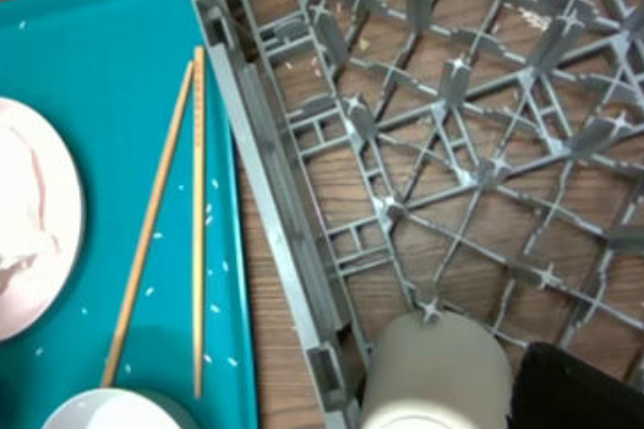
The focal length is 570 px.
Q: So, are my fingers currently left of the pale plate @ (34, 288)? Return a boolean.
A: false
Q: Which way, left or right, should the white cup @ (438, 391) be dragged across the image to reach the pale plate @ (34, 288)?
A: left
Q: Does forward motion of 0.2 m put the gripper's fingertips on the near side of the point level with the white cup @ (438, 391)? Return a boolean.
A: false
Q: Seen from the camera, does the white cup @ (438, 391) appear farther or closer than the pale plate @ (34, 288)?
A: closer
